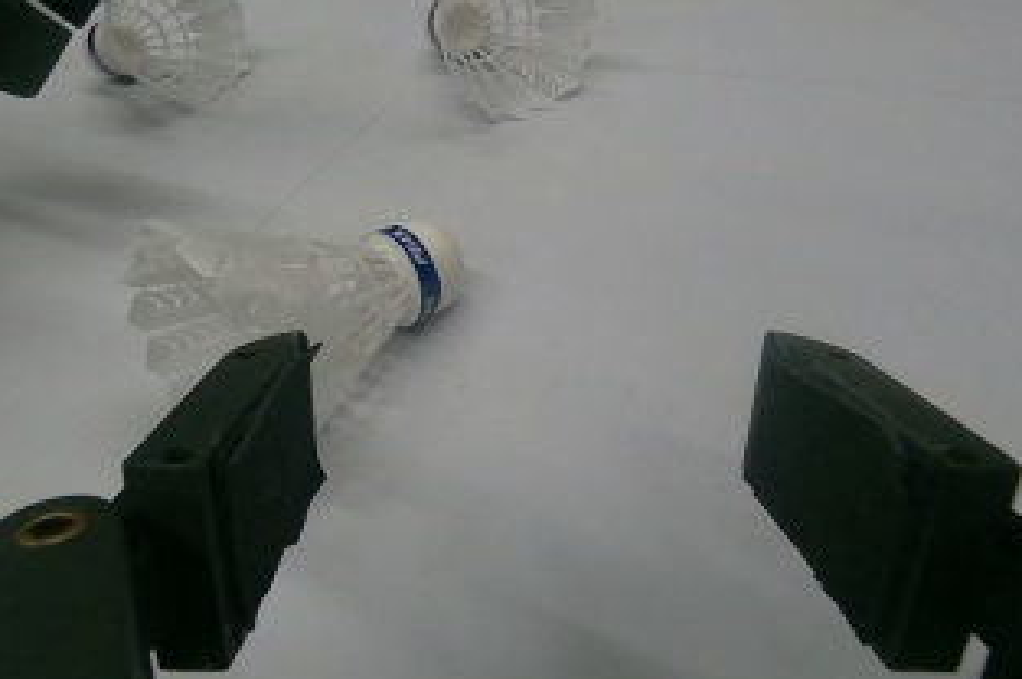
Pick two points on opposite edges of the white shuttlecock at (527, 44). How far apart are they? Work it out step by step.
Real size: about 6.1 cm
Edges: (435, 44), (589, 44)
Apparent size = 589 - 435 = 154 px
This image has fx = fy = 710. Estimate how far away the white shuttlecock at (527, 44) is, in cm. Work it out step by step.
Depth = focal length * real size / apparent size = 710 * 6.1 / 154 = 28.1 cm
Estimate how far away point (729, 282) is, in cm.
19.0
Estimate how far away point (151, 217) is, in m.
0.249
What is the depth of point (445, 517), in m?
0.150
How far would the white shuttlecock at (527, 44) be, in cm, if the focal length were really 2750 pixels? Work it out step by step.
Depth = focal length * real size / apparent size = 2750 * 6.1 / 154 = 108.9 cm
